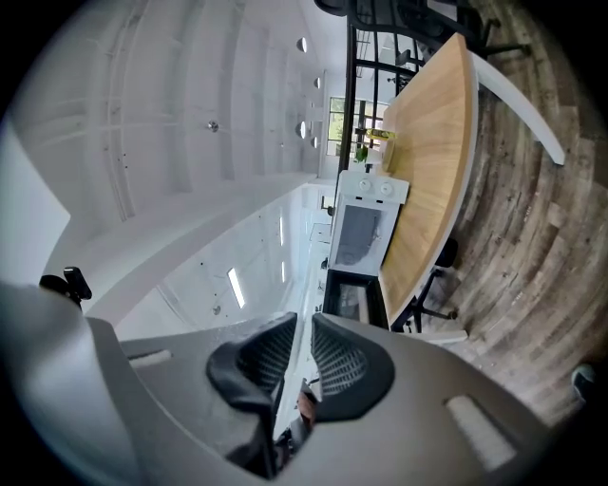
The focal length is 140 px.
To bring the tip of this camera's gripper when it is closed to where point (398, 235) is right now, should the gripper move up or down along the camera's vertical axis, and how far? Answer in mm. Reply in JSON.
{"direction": "up", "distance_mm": 74}

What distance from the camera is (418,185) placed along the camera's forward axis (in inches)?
14.55

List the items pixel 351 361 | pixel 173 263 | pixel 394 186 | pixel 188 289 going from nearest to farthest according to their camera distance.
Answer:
pixel 351 361
pixel 394 186
pixel 173 263
pixel 188 289

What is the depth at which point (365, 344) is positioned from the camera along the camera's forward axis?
0.199 feet

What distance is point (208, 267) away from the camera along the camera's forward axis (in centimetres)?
296.0

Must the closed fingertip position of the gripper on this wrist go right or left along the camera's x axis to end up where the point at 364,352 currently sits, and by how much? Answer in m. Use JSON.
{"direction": "right", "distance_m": 0.036}

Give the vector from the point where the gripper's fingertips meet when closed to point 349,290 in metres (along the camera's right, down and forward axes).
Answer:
(0.189, 0.149, 0.443)

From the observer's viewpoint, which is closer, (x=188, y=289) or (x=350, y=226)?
(x=350, y=226)

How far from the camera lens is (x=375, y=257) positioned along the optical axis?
1.914 ft

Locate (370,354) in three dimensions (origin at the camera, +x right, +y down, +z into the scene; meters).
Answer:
(0.031, 0.054, 0.053)

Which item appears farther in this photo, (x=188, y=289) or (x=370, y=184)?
(x=188, y=289)

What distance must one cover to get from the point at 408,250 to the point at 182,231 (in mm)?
1539

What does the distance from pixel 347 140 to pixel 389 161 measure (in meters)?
0.56

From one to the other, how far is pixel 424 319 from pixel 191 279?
3.81 meters

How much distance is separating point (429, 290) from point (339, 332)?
1523 mm

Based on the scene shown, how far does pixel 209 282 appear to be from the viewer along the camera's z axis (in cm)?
298.3

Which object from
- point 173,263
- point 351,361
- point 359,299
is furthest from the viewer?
point 173,263

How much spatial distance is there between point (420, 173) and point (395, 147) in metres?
0.26

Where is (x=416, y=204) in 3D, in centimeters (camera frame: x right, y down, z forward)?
(35.8, -11.7, 38.0)

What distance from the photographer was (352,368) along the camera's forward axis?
6.1cm

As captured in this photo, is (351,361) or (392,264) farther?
(392,264)

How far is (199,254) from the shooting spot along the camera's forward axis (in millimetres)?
2732

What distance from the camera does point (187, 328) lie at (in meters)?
2.16

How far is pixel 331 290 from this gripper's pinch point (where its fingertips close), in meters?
0.47

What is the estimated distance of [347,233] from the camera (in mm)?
578

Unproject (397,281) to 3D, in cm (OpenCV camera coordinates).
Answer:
(32.9, 14.2, 44.3)

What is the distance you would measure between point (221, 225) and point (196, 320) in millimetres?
2700
